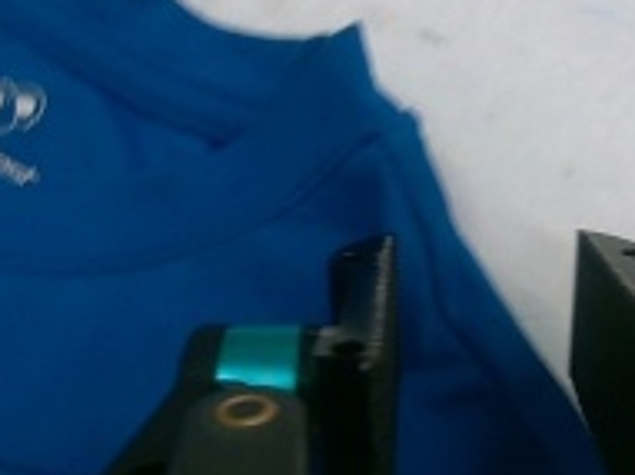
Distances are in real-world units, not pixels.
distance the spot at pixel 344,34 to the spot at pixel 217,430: 8 cm
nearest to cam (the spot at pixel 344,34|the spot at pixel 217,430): The spot at pixel 217,430
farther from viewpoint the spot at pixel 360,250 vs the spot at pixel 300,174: The spot at pixel 300,174
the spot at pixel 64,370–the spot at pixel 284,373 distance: 5 cm
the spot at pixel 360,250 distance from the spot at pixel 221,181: 4 cm
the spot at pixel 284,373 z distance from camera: 8 cm
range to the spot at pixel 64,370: 12 cm
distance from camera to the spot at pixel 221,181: 12 cm
